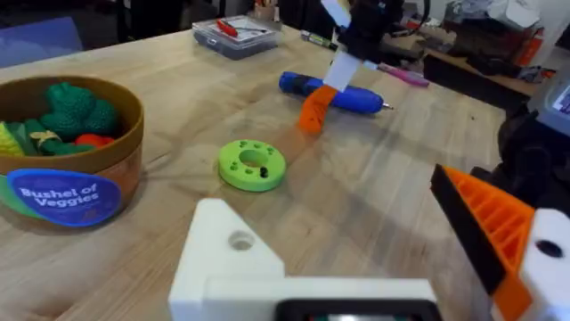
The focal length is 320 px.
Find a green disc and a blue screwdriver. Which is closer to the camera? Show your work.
Green disc: pixel (252, 165), depth ≈ 43.8 cm
Blue screwdriver: pixel (357, 99), depth ≈ 61.7 cm
Comparison: 43.8 < 61.7
Closer: green disc
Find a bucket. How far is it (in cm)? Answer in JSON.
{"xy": [69, 190], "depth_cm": 26.5}
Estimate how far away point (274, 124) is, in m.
0.54
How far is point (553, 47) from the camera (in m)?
1.87
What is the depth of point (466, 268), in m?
0.38
